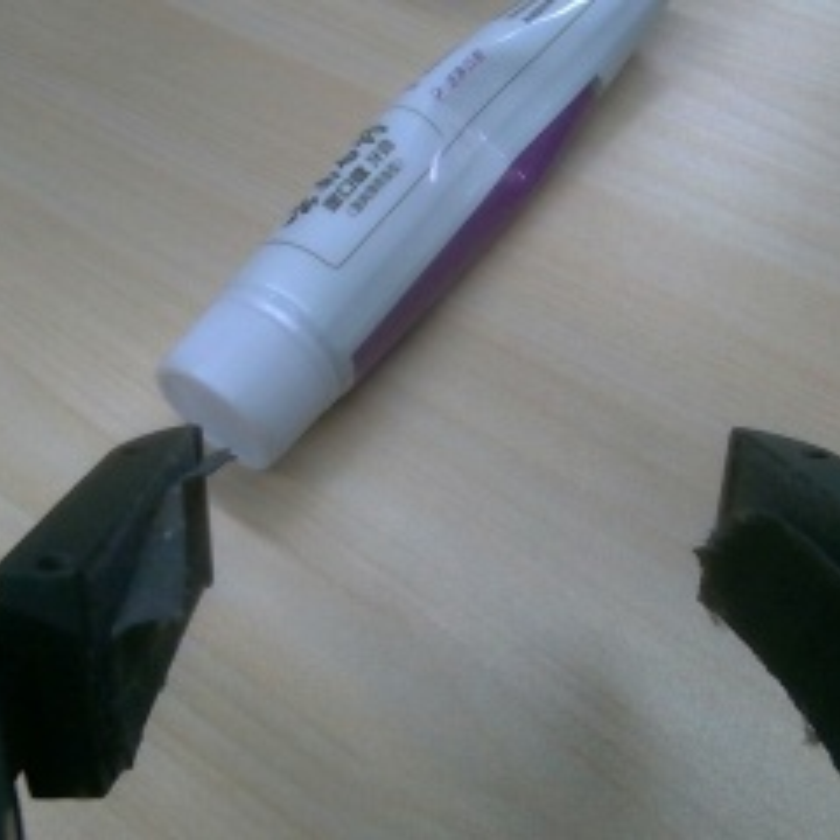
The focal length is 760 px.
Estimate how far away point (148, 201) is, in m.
0.186
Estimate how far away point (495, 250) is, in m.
0.176
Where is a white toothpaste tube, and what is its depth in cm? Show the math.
Location: (421, 197)
Opposite edges: (355, 147), (474, 255)
Size in the image = √((474 − 355)² + (255 − 147)²) = 161 px
Actual size ≈ 3.3 cm
Depth = focal length × actual size ÷ size in the image = 760 × 3.3 ÷ 161 = 15.6 cm
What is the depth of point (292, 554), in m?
0.139
